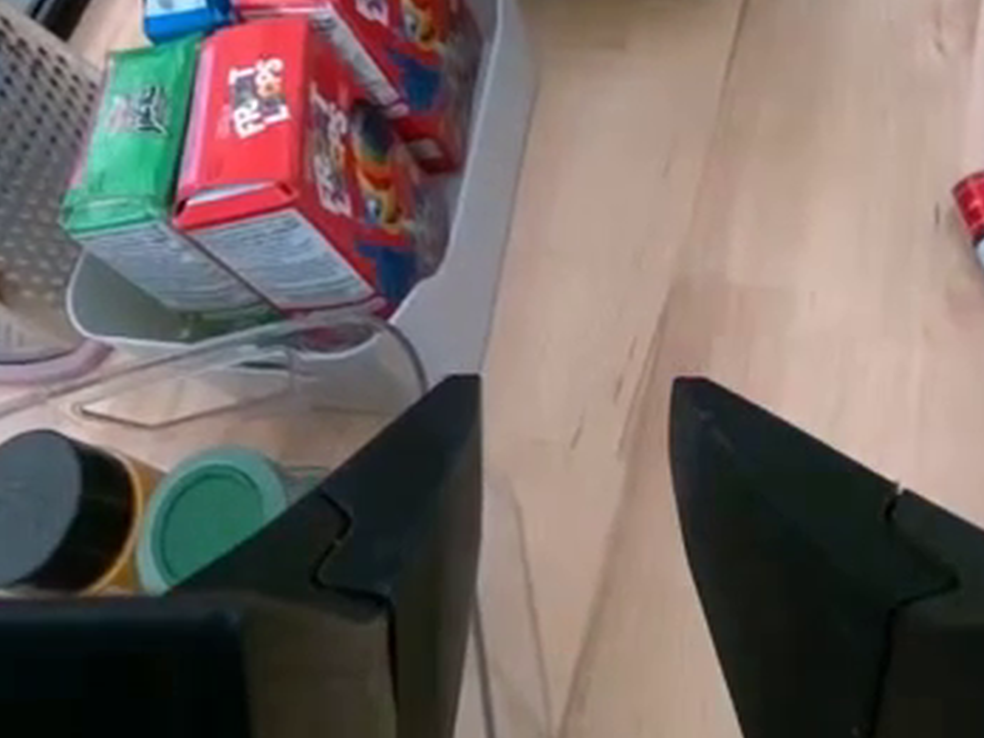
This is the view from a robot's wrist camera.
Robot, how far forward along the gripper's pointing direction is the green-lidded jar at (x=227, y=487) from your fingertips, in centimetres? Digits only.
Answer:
10.9
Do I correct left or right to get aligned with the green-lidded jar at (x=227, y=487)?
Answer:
left
